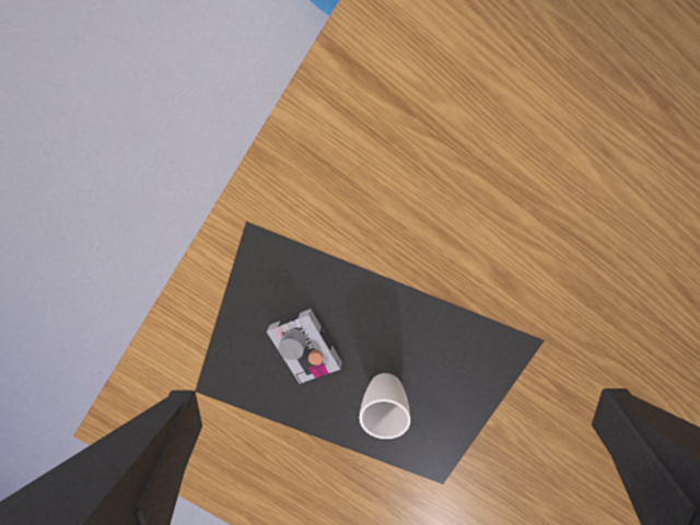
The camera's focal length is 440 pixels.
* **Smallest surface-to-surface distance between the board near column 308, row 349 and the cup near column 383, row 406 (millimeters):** 32
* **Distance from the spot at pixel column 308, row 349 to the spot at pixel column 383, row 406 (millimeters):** 97
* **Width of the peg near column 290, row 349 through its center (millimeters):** 23
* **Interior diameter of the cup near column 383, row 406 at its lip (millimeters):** 42
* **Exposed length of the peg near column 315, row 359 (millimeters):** 6
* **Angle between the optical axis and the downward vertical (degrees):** 24
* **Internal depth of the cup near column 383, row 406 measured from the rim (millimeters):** 41
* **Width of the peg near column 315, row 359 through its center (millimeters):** 14
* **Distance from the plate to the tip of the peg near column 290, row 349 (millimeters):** 17
